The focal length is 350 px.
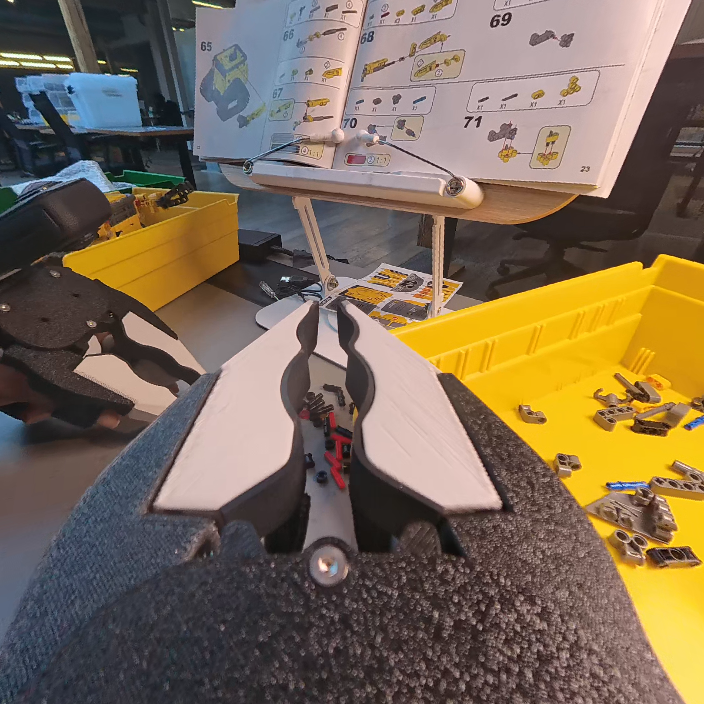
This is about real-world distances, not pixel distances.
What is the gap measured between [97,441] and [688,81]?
1.69m

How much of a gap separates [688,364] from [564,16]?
0.895 ft

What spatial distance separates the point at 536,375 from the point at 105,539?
29.4 cm

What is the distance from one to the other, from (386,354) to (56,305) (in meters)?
0.23

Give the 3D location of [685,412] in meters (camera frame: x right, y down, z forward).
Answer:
(0.244, 0.044, 0.276)

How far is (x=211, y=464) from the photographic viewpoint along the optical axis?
0.229 feet

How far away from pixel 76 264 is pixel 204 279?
7.34 inches

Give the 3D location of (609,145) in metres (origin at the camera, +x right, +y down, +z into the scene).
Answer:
(0.143, -0.116, 0.201)

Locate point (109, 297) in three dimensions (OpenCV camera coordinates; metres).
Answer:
(-0.180, -0.041, 0.247)

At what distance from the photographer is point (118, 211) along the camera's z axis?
402mm

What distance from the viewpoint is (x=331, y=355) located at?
0.35 meters

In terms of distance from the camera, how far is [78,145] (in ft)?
8.66

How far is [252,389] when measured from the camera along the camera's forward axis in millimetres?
89

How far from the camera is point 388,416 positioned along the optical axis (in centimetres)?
8.4

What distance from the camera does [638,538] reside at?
0.20m

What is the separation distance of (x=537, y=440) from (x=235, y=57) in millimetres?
419

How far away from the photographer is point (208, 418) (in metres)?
0.08

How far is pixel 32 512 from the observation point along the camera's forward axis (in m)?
0.21
